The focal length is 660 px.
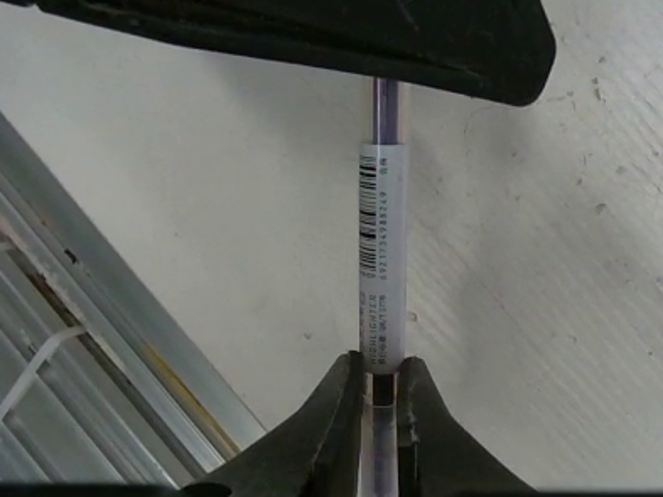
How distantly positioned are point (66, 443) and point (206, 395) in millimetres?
64

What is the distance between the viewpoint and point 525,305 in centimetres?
19.5

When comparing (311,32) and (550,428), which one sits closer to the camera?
(311,32)

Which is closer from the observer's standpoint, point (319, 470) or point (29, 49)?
point (319, 470)

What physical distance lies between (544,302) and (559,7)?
0.085 metres

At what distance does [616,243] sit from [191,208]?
0.461ft

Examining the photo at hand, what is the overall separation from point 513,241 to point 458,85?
92 mm

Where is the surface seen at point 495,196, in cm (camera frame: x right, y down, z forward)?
(4.9, -1.6, 19.6)

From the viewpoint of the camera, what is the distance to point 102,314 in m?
0.260

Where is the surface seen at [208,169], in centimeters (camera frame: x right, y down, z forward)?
(-4.1, -2.6, 23.2)

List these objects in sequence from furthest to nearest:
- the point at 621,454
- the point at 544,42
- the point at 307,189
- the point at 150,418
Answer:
1. the point at 150,418
2. the point at 307,189
3. the point at 621,454
4. the point at 544,42

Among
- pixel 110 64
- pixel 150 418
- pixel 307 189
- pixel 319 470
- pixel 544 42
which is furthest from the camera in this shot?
pixel 150 418

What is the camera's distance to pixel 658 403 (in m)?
0.182

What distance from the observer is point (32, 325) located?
27.2 centimetres

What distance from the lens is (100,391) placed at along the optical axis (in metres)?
0.266

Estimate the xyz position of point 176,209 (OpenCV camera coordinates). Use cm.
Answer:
(-5.3, -1.3, 23.8)

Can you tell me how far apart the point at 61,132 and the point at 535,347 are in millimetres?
183

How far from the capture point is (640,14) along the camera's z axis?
0.177 metres

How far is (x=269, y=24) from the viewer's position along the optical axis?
0.101 meters

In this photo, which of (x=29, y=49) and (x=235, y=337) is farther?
(x=29, y=49)

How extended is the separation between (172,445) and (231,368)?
5.2cm

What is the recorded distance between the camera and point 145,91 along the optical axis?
239mm

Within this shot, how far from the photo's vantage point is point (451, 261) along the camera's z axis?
203mm
